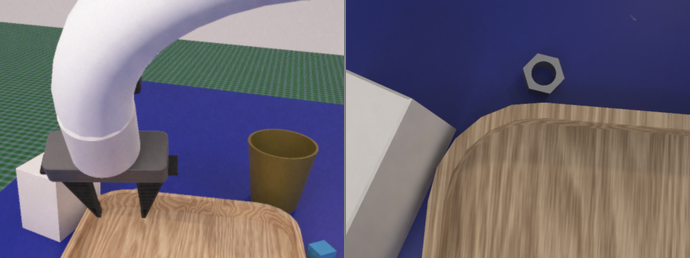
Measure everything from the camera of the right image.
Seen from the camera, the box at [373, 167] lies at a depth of 8.6 cm.
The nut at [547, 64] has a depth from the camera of 17.2 cm.
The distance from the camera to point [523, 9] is 18.1 cm.
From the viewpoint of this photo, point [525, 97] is 17.6 cm away.
